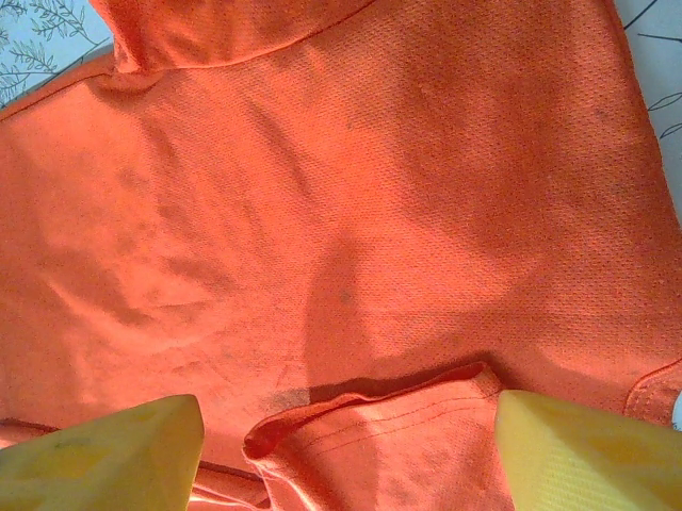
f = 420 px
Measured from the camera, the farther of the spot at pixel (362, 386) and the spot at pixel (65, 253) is the spot at pixel (65, 253).
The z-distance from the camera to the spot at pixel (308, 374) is 210 millimetres.
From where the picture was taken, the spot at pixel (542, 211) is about 141 millimetres away.
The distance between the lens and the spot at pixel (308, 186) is 178 millimetres.
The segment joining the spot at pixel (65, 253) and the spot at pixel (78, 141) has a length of 84 millimetres.
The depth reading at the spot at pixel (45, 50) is 226 millimetres.
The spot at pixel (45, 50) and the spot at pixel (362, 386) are 248 millimetres apart.
